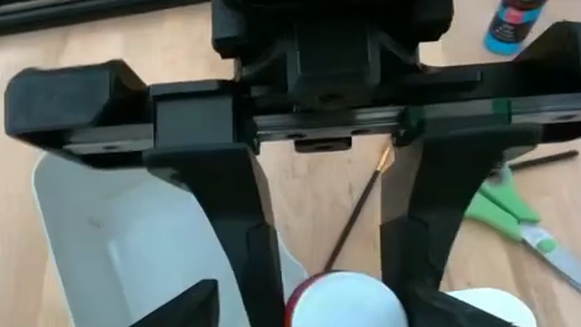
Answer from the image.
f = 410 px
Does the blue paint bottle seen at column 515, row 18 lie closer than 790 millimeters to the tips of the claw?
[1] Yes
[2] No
1
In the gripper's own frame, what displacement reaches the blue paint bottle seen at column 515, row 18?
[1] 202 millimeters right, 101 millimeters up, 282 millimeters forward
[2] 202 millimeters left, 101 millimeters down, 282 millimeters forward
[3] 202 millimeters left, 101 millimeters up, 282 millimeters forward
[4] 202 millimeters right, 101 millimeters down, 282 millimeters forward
1
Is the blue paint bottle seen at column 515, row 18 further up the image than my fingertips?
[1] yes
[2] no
1
